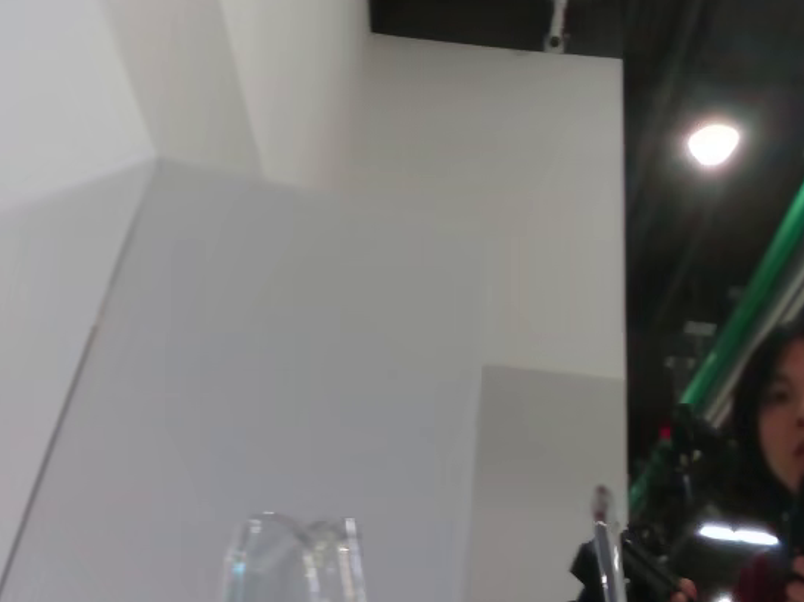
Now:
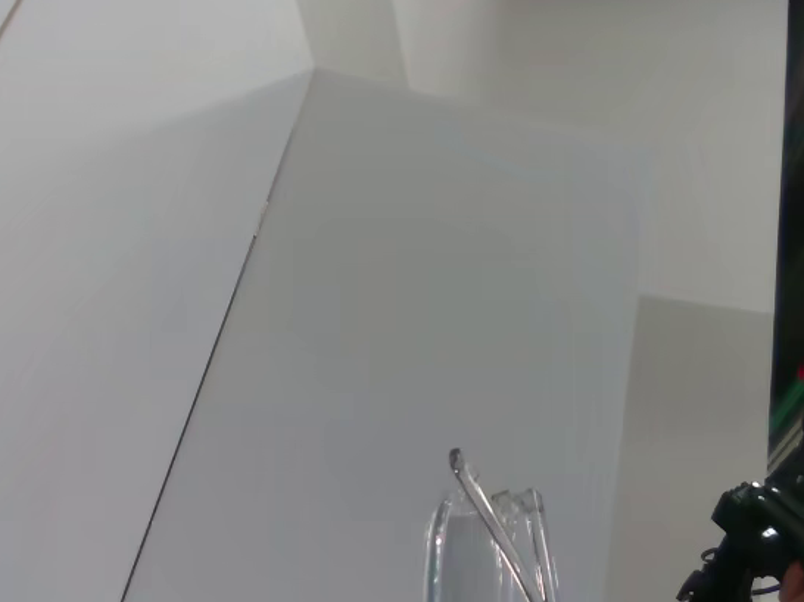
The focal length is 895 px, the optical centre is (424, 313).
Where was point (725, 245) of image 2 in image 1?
[577, 315]
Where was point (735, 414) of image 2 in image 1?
[595, 477]
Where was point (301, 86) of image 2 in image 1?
[142, 175]
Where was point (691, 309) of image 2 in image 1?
[549, 378]
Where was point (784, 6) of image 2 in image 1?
[618, 93]
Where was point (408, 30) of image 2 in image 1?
[260, 117]
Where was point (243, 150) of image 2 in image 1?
[79, 242]
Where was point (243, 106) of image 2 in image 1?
[78, 198]
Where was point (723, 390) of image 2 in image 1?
[583, 455]
